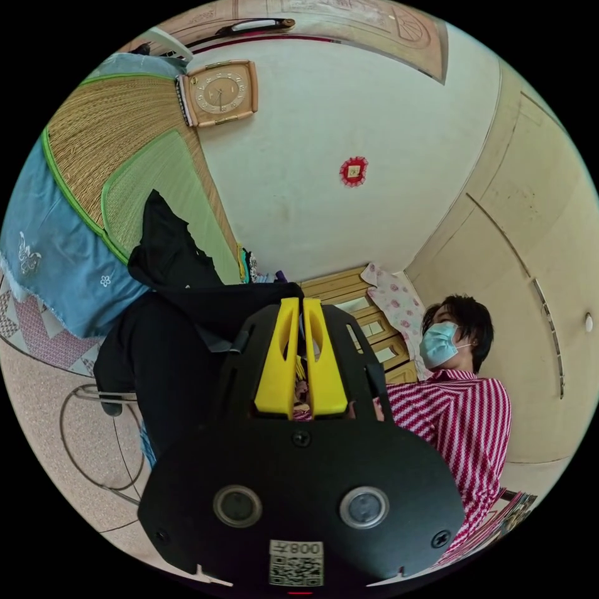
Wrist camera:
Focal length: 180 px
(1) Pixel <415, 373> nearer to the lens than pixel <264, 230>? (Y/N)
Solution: N
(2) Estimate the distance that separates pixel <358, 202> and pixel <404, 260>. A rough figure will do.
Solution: 1.8 meters
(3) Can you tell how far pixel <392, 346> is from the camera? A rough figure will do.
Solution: 2.0 meters
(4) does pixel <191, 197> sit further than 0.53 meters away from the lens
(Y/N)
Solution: Y
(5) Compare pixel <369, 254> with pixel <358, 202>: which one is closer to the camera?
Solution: pixel <358, 202>
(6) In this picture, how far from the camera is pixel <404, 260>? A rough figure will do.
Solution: 2.8 meters
